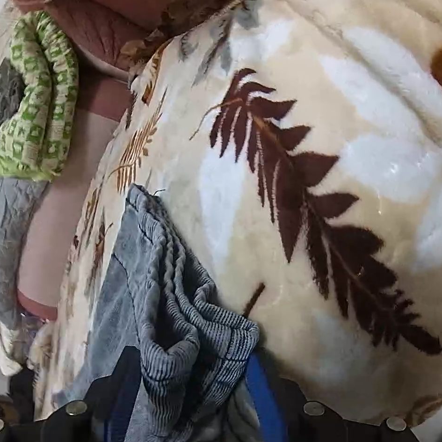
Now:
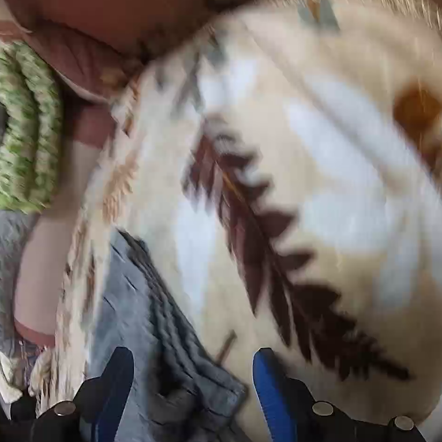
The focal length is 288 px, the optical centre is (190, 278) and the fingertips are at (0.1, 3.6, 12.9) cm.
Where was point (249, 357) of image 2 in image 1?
[277, 309]
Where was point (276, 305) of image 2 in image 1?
[313, 250]
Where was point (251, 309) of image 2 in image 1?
[285, 256]
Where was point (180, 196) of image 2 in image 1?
[206, 148]
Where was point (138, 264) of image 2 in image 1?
[155, 215]
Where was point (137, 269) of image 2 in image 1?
[154, 220]
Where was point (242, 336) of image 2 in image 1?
[272, 287]
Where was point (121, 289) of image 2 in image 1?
[135, 245]
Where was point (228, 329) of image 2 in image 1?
[255, 279]
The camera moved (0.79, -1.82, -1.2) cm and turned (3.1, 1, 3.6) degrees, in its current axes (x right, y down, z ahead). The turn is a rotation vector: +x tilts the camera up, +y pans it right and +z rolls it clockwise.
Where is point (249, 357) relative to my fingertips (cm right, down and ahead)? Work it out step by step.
Match in image 1: (277, 309)
Lens distortion: small
Without the rotation = (277, 309) rotated by (-3.1, -1, -3.6) degrees = (274, 319)
Shift in y = 319 - 357 = -38 px
Pixels from centre = 319 - 278 = 41 px
Depth = (focal length · move down - pixels from centre · move ahead) / shift = (288 · (-1.82) - 41 · (-1.2)) / (-38) = (-524.16 - (-49.2)) / (-38) = -474.96 / (-38) = 12.5 cm
Right of the camera ≈ 2.7 cm
Down from the camera ≈ 3.6 cm
From the fingertips = (right, down, depth) - fingertips = (2.7, 3.6, 12.5) - (0.1, 3.6, 12.9) = (2.6, 0.0, -0.4) cm
Between the fingers? maybe
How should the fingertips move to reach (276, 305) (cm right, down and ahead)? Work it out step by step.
Match in image 1: (313, 250)
Lens distortion: small
Without the rotation = (313, 250) rotated by (-3.1, -1, -3.6) degrees = (305, 258)
Shift in y = 258 - 305 = -47 px
Pixels from centre = 258 - 278 = -20 px
Depth = (focal length · move down - pixels from centre · move ahead) / shift = (288 · (-1.82) - (-20) · (-1.2)) / (-47) = (-524.16 - 24) / (-47) = -548.16 / (-47) = 11.7 cm
Right of the camera = (x - centre x) · depth / focal length = (276 - 190) · 11.7 / 288 = 3.5 cm
Down from the camera = (y - centre y) · depth / focal length = (305 - 278) · 11.7 / 288 = 1.1 cm
From the fingertips = (right, down, depth) - fingertips = (3.5, 1.1, 11.7) - (0.1, 3.6, 12.9) = (3.4, -2.5, -1.2) cm
Between the fingers? no
